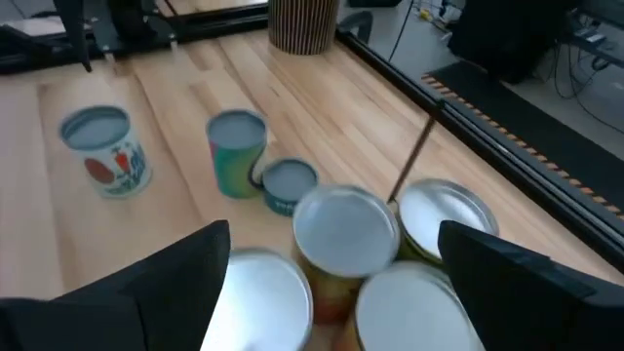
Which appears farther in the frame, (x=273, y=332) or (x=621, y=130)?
(x=621, y=130)

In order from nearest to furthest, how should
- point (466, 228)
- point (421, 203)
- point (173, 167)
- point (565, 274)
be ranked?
1. point (565, 274)
2. point (466, 228)
3. point (421, 203)
4. point (173, 167)

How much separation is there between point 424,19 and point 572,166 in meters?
1.851

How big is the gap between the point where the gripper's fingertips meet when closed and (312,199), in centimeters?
10.1

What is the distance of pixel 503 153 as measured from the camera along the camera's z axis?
45.5 cm

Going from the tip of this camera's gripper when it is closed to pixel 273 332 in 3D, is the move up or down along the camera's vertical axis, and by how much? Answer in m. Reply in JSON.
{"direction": "down", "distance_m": 0.061}

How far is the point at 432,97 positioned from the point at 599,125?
2.296 meters

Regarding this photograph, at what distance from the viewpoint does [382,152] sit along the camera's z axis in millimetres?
456

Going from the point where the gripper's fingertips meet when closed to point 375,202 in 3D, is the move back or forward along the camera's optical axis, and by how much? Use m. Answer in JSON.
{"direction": "forward", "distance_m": 0.108}

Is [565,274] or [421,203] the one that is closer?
[565,274]

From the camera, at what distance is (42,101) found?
17.88 inches

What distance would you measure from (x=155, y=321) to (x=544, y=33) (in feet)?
9.072

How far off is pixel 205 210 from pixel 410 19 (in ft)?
10.122

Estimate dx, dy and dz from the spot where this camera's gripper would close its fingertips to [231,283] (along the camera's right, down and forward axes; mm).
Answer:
(-54, 40, 66)

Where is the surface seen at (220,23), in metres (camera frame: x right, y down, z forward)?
(-0.176, -0.305, 0.622)

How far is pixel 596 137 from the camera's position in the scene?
1.965 metres

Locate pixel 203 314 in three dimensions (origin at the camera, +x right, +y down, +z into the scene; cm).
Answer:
(-2.8, 3.7, 8.4)

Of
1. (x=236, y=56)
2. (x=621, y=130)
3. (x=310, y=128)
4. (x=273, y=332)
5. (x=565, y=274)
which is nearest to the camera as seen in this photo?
(x=565, y=274)

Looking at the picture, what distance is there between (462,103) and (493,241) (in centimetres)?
224.2

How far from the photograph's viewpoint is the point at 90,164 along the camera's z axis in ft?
1.038

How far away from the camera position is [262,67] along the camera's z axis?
56.7cm

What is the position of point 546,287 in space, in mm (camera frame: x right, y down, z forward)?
(49, 23, 65)

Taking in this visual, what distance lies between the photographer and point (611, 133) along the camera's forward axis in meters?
2.014

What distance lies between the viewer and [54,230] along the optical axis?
1.079ft

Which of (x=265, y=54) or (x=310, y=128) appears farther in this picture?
(x=265, y=54)

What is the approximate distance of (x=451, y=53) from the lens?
2508mm

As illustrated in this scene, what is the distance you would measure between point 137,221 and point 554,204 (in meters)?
0.512
